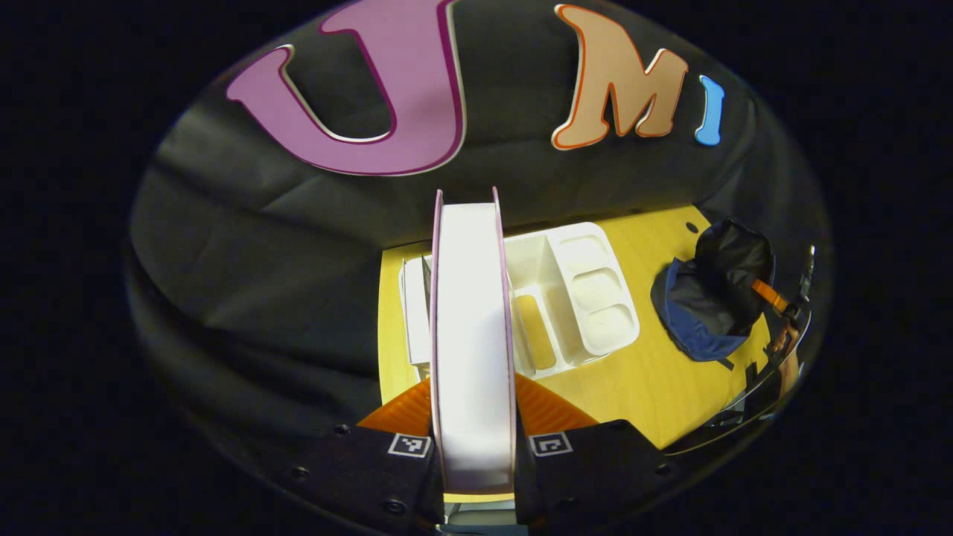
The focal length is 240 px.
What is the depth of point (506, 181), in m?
0.363
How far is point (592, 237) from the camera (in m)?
0.363
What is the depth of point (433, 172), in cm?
31.5
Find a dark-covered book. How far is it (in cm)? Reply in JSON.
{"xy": [417, 316], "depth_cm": 25.9}
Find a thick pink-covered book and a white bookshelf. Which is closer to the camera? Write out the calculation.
Thick pink-covered book: pixel (471, 335), depth ~ 10.6 cm
White bookshelf: pixel (555, 298), depth ~ 40.0 cm
Comparison: 10.6 < 40.0
Answer: thick pink-covered book
